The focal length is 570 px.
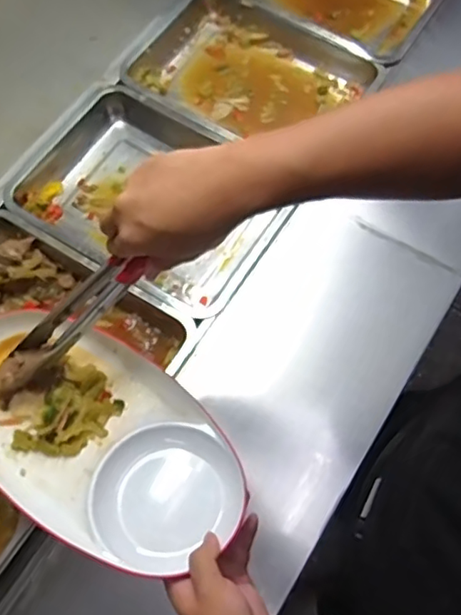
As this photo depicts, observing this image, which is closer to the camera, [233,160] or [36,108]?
[233,160]

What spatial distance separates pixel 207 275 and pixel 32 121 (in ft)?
1.315

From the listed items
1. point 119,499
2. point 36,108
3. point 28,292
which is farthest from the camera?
point 36,108

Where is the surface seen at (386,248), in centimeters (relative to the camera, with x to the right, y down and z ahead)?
(21.4, -7.9, 77.4)

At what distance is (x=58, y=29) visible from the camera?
98.5 cm

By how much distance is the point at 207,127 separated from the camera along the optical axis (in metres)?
0.868

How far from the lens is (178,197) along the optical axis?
416 mm

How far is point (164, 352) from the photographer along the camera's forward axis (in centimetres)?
75.3

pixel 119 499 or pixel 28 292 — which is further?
pixel 28 292

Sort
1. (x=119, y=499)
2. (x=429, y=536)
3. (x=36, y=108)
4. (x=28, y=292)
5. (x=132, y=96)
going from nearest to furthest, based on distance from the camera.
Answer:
1. (x=429, y=536)
2. (x=119, y=499)
3. (x=28, y=292)
4. (x=132, y=96)
5. (x=36, y=108)

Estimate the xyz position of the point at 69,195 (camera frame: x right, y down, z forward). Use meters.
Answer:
(-0.232, -0.159, 0.861)

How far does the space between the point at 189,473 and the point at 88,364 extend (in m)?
0.165

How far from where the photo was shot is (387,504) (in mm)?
430

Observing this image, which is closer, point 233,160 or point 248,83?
point 233,160

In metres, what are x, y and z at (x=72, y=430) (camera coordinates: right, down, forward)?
(-0.153, 0.120, 0.552)

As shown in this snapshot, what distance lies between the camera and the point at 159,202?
0.424 m

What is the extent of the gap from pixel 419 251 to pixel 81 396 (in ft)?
1.575

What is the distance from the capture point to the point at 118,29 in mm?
1025

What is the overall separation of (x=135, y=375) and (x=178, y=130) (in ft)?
1.438

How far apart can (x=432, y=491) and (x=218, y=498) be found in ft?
0.670

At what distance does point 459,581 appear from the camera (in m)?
0.319

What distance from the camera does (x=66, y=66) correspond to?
973 mm

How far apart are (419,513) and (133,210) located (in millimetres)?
304
